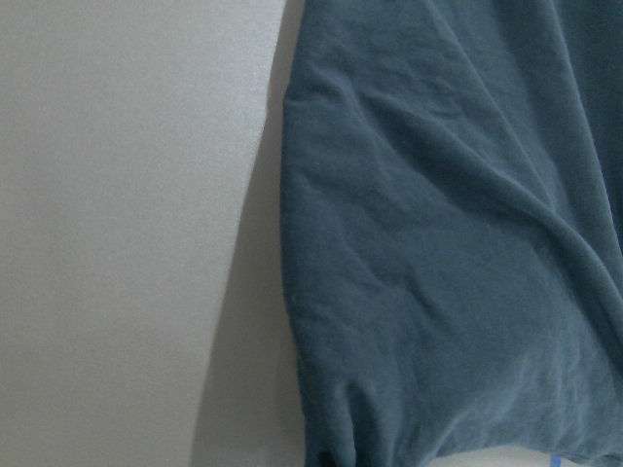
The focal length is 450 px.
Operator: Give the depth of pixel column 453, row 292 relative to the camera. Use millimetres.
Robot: Maybe 213 mm.
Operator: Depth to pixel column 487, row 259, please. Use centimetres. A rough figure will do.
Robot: 23 cm.
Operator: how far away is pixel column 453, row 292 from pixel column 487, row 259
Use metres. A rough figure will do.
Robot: It's about 0.03 m.
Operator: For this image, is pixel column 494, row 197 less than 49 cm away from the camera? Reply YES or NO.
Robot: YES
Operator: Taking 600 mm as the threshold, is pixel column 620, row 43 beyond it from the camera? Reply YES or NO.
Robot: NO
